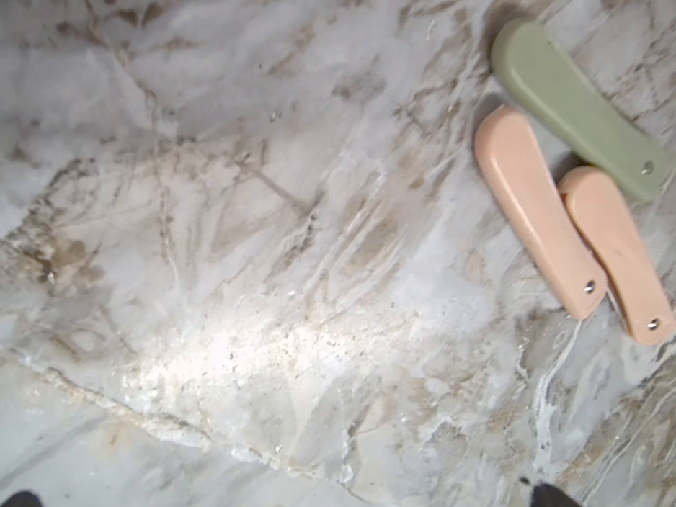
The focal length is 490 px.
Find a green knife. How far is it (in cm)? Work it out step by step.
Pixel: (541, 78)
Endpoints: (557, 134), (599, 93)
Apparent size = sqrt((599 - 557)^2 + (134 - 93)^2) = 59 px
Actual size: about 2.2 cm
Depth = focal length * actual size / apparent size = 490 * 2.2 / 59 = 18.3 cm
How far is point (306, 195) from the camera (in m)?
0.18
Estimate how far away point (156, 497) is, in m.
0.19
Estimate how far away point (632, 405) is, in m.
0.25
